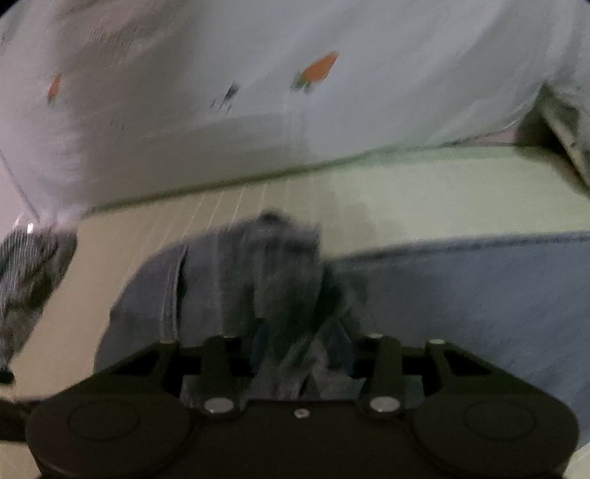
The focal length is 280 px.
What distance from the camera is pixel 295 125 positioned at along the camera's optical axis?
1.295 ft

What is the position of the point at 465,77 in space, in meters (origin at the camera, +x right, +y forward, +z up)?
(0.262, 0.330, 0.257)

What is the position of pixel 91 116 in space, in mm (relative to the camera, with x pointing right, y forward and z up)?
(-369, 379, 226)

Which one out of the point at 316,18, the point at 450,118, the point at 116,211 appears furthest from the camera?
the point at 116,211

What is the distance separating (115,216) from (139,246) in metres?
0.203

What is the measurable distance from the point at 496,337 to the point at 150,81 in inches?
20.64

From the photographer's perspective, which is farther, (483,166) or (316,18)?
(483,166)

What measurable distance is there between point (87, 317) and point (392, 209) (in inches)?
18.19

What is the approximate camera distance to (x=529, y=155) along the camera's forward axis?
423mm

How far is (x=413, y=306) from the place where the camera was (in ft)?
0.715

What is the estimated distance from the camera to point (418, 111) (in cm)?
38.2

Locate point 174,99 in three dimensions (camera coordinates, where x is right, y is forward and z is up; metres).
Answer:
(-0.182, 0.361, 0.212)

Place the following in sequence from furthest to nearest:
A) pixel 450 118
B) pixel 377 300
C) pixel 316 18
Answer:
pixel 450 118, pixel 316 18, pixel 377 300

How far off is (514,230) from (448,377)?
0.326m

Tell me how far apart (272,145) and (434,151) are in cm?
29.7

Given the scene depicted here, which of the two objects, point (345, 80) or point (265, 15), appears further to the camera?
point (345, 80)

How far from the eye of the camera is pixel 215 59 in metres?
0.318

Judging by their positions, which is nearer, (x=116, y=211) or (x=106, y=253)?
(x=106, y=253)

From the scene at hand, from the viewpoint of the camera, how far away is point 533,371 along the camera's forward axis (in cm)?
14.5

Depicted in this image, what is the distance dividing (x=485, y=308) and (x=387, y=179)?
265 millimetres

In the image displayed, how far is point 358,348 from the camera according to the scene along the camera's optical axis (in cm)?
8.8

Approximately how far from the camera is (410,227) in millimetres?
322

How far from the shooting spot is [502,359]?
159 mm
